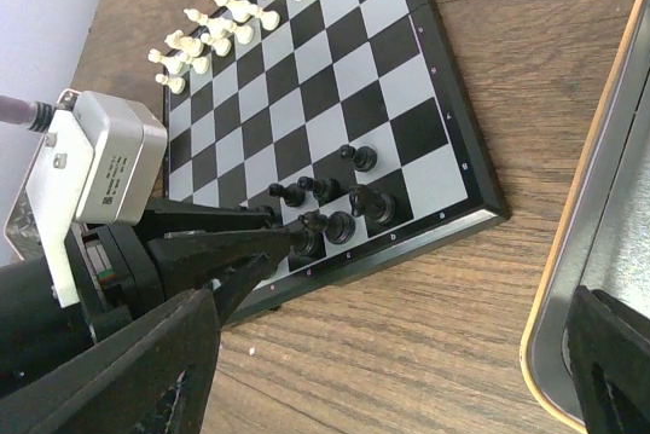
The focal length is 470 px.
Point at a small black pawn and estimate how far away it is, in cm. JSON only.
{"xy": [364, 157], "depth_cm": 27.7}
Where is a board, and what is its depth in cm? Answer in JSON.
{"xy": [355, 69], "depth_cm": 31.2}
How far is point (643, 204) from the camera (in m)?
0.205
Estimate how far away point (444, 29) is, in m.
0.293
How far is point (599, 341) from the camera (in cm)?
8.1
